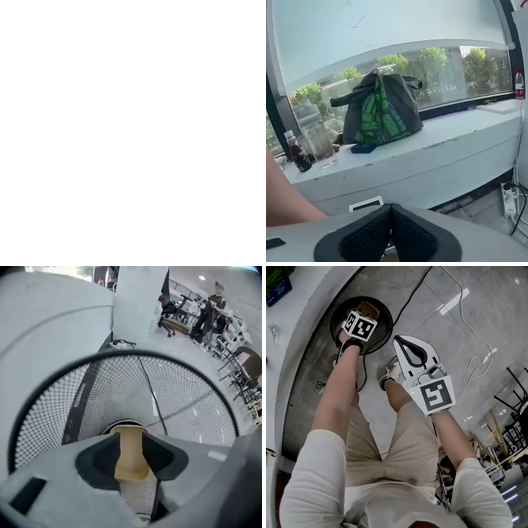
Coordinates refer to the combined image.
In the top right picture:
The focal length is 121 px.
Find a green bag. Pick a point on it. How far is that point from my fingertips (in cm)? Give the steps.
Where the fingertips would meet: pixel (383, 200), depth: about 10.7 cm
Green bag: pixel (377, 111), depth: about 44.3 cm
Ahead = object depth - fingertip depth = 44.3 - 10.7 = 33.6 cm
Right of the fingertips: about -4.3 cm
Down from the fingertips: about -17.4 cm
Total distance = sqrt(ahead^2 + right^2 + down^2) = sqrt(33.6^2 + (-4.3)^2 + (-17.4)^2) = 38.1 cm
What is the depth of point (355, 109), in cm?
44.9
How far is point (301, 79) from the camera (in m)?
0.539
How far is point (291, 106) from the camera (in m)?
0.577
